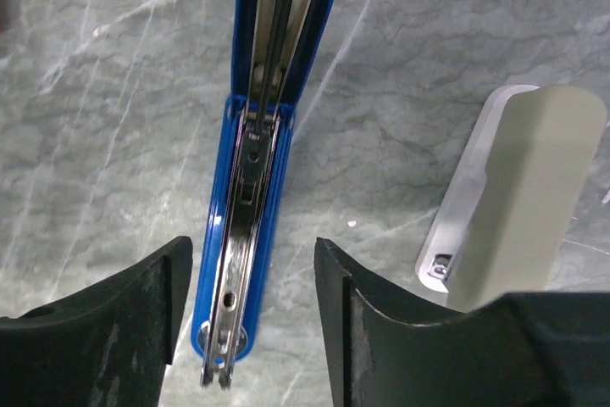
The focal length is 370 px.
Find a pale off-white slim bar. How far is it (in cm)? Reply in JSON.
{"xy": [515, 199], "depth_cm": 13.7}
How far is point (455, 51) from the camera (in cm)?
16.1
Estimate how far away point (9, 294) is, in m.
0.209
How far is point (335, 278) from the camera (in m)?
0.102
